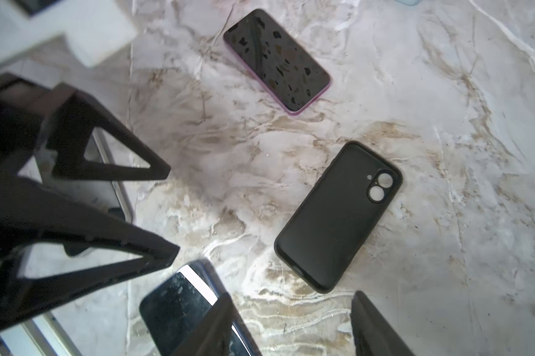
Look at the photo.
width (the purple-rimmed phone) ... 0.072 meters
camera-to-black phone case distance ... 0.230 meters
